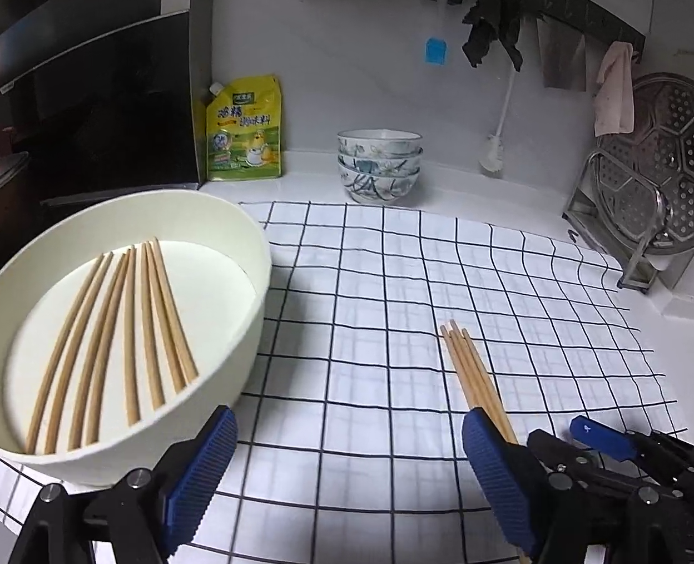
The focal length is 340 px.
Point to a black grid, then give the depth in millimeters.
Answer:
[380, 337], 288 millimeters

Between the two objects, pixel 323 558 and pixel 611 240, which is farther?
pixel 611 240

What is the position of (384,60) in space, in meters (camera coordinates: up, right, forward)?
(0.347, 0.056, 0.447)

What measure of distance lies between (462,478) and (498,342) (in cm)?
14.2

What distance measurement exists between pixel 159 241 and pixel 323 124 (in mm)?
325

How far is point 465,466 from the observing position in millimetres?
200

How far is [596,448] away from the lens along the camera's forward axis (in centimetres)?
16.7

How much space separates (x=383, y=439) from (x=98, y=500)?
189mm

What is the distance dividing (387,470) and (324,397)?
0.230 feet

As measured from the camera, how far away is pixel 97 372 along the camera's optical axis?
197mm

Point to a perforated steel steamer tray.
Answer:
[667,163]

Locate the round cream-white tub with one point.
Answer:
[250, 302]

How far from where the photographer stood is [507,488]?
6.9 cm

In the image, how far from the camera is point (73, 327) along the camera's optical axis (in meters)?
0.231

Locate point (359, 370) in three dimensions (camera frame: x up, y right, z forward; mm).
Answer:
(-68, 10, 259)

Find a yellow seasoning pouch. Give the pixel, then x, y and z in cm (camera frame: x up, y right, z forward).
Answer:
[242, 130], at (24.9, -16.8, 49.8)

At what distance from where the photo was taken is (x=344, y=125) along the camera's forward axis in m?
0.517

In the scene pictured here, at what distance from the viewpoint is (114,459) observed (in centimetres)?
12.0

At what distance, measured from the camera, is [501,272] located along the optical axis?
0.384 m

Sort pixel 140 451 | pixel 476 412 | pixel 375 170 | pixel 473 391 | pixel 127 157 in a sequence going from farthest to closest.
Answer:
1. pixel 127 157
2. pixel 375 170
3. pixel 473 391
4. pixel 140 451
5. pixel 476 412
